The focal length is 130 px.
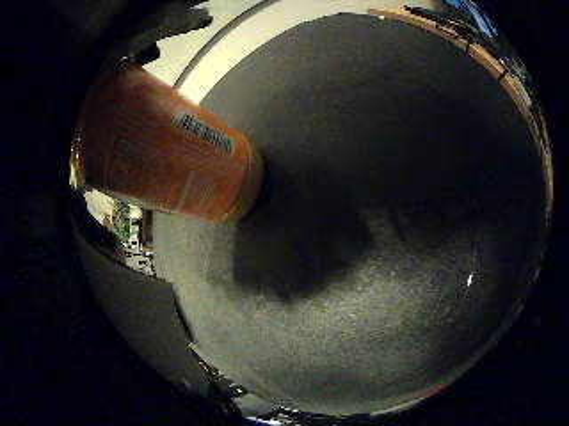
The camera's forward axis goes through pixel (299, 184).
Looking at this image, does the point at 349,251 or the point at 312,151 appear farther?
the point at 312,151

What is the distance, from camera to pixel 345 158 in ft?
0.254

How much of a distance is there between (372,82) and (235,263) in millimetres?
180

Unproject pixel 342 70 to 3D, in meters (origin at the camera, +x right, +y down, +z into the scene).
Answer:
(0.031, -0.103, 0.101)

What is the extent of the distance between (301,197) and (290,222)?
0.017m

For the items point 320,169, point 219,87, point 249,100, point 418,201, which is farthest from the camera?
point 219,87

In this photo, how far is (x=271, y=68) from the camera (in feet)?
0.555

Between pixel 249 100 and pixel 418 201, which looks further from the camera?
pixel 249 100

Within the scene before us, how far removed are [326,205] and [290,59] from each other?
21.4 cm

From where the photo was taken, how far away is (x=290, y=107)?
111 mm

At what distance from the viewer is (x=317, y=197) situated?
0.259 ft

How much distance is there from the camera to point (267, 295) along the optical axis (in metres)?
0.072

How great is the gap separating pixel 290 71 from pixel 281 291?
0.218m

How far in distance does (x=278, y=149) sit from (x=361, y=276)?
99 millimetres

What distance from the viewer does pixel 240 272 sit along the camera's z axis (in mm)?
86

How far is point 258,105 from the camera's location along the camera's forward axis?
0.137m

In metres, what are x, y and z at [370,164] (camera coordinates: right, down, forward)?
(0.034, -0.009, 0.070)

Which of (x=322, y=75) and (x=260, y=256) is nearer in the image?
(x=260, y=256)

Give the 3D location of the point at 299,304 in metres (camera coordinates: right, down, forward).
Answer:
(-0.005, 0.074, 0.063)

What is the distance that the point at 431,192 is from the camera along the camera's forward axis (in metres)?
0.052

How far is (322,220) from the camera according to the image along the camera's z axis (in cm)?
7.4

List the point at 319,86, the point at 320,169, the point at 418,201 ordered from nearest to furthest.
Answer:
the point at 418,201
the point at 320,169
the point at 319,86
